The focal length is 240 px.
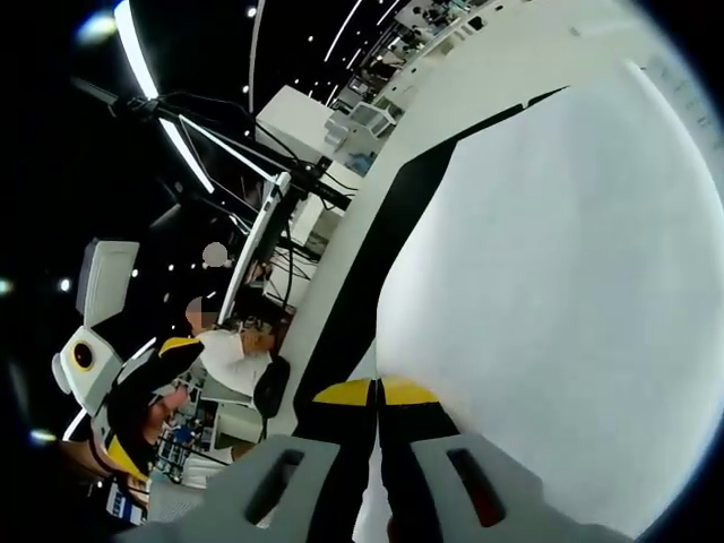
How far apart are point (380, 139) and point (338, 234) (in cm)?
317.7

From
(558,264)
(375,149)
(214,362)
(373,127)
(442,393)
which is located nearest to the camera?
(558,264)

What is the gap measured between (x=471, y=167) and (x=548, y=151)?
0.062 m

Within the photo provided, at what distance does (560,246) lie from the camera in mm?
64

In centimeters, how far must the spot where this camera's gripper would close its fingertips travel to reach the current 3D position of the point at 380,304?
5.6

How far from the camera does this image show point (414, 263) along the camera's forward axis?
0.492 ft

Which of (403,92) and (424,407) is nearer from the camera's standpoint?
(424,407)

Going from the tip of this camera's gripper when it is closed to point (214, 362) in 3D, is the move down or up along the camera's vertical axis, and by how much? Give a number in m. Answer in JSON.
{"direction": "down", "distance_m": 0.409}

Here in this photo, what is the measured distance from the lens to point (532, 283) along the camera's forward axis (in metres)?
0.071

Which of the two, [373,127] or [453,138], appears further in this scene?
[373,127]

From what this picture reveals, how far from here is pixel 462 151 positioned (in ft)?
0.520

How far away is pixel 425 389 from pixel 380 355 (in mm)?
46

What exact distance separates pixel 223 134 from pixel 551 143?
42.8 centimetres

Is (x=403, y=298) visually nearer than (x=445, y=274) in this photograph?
No

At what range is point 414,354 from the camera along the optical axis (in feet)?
0.372

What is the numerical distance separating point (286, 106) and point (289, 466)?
4921 mm

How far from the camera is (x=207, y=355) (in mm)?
1028

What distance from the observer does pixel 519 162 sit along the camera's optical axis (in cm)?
9.8

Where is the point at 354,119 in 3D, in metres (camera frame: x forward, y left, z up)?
(2.766, 0.233, 2.153)

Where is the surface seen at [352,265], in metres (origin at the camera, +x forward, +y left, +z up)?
(0.249, 0.020, 0.012)

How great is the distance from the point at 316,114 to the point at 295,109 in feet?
1.389

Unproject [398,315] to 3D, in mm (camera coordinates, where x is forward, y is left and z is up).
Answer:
(140, -16, -23)

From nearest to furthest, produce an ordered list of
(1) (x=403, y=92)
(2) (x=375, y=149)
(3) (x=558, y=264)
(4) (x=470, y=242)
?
(3) (x=558, y=264) → (4) (x=470, y=242) → (1) (x=403, y=92) → (2) (x=375, y=149)

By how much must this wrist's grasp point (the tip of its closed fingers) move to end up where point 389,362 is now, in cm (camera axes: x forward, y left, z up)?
(0.0, -0.6, 1.4)

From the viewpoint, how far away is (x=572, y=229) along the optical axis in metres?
0.061

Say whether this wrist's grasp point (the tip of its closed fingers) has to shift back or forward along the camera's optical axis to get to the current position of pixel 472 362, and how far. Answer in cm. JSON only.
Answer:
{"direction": "back", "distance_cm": 4.3}

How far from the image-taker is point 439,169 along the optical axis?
0.595 feet
